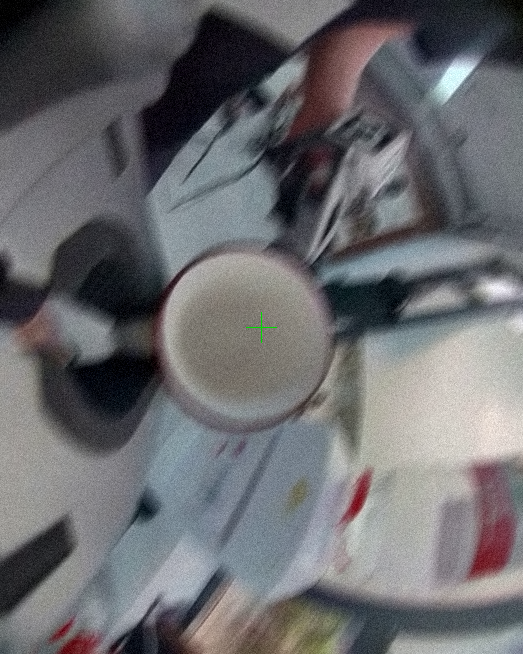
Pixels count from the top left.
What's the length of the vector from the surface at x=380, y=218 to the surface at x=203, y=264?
Estimated: 3545 mm.
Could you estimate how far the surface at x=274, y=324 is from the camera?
Its depth is about 97 mm.
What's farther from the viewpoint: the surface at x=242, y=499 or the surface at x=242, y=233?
The surface at x=242, y=233.
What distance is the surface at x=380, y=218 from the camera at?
That's 2419 mm.
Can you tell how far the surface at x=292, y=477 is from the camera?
Approximately 227 mm.
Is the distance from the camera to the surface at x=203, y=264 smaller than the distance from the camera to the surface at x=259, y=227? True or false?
True
